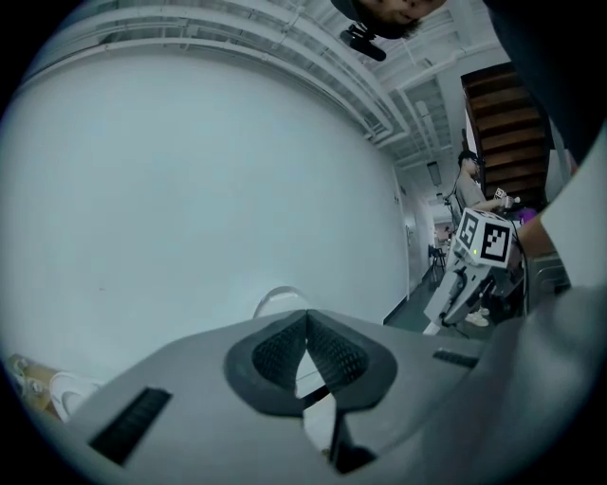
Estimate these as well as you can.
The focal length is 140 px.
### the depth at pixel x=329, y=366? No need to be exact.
Approximately 79 mm

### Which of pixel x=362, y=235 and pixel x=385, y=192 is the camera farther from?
Pixel x=385, y=192

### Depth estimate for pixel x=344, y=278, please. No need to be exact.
Approximately 871 mm

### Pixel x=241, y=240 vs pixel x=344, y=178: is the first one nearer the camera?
Yes

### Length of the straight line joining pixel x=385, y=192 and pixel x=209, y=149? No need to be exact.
Approximately 1665 mm

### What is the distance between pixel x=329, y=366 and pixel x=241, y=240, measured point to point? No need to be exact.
Approximately 554 mm

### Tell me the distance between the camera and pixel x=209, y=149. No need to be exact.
Approximately 492 mm

